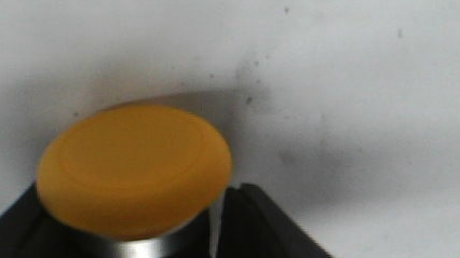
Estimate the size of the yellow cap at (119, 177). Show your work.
Actual size ≈ 3.7 cm
Edges: (51, 212), (216, 130)
Apparent size = √((216 − 51)² + (212 − 130)²) = 184 px
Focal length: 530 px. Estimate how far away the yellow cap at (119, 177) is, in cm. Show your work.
Distance from the camera = focal length × actual size ÷ apparent size = 530 × 3.7 ÷ 184 = 10.7 cm
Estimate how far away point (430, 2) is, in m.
0.12
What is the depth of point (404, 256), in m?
0.15
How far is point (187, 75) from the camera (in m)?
0.12
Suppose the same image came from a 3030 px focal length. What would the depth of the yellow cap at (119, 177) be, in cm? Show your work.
Distance from the camera = focal length × actual size ÷ apparent size = 3030 × 3.7 ÷ 184 = 60.9 cm
